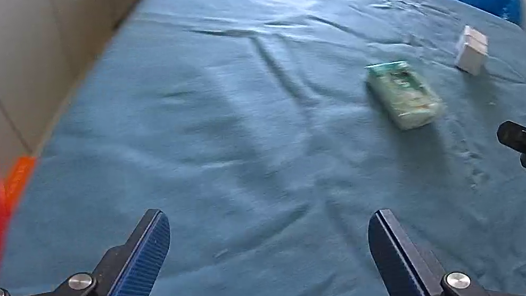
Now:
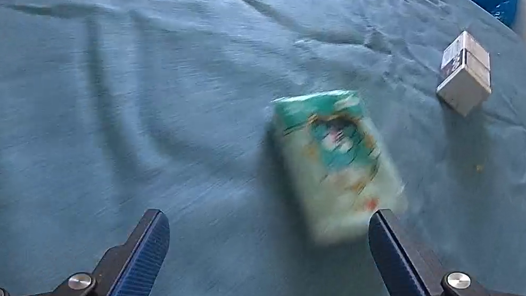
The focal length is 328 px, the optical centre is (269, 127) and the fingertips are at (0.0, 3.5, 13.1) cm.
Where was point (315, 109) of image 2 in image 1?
[387, 69]
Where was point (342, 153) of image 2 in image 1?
[407, 86]
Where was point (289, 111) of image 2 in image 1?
[375, 70]
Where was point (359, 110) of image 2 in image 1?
[411, 68]
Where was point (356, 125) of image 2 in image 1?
[411, 76]
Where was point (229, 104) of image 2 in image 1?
[343, 73]
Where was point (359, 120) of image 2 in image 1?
[412, 73]
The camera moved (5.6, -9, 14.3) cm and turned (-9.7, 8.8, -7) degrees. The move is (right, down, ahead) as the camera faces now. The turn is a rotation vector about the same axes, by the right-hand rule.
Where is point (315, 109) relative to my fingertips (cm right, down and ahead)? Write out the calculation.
Match in image 1: (387, 69)
Lens distortion: small
Corrected for the turn = (387, 69) rotated by (9.7, -8.8, 7) degrees = (346, 25)
Disparity in y = 25 - 109 = -84 px
Pixels from centre = 25 - 127 = -102 px
Depth = (focal length × move down - pixels from centre × move ahead) / disparity = (328 × (-9) - (-102) × 14.3) / (-84) = (-2952 - (-1458.6)) / (-84) = -1493.4 / (-84) = 17.8 cm
Right of the camera = (x - centre x) × depth / focal length = (315 - 269) × 17.8 / 328 = 2.5 cm
Down from the camera = (y - centre y) × depth / focal length = (109 - 127) × 17.8 / 328 = -1.0 cm
Offset = (right, down, depth) - fingertips = (2.5, -1.0, 17.8) - (0.0, 3.5, 13.1) = (2.5, -4.5, 4.7) cm
If I closed now, would that point be between the fingertips? no
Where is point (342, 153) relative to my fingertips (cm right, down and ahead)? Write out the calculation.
Match in image 1: (407, 86)
Lens distortion: small
Corrected for the turn = (407, 86) rotated by (9.7, -8.8, 7) degrees = (361, 46)
Disparity in y = 46 - 153 = -107 px
Pixels from centre = 46 - 127 = -81 px
Depth = (focal length × move down - pixels from centre × move ahead) / disparity = (328 × (-9) - (-81) × 14.3) / (-107) = (-2952 - (-1158.3)) / (-107) = -1793.7 / (-107) = 16.8 cm
Right of the camera = (x - centre x) × depth / focal length = (342 - 269) × 16.8 / 328 = 3.7 cm
Down from the camera = (y - centre y) × depth / focal length = (153 - 127) × 16.8 / 328 = 1.3 cm
Offset = (right, down, depth) - fingertips = (3.7, 1.3, 16.8) - (0.0, 3.5, 13.1) = (3.7, -2.2, 3.7) cm
If I closed now, would that point be between the fingertips? no
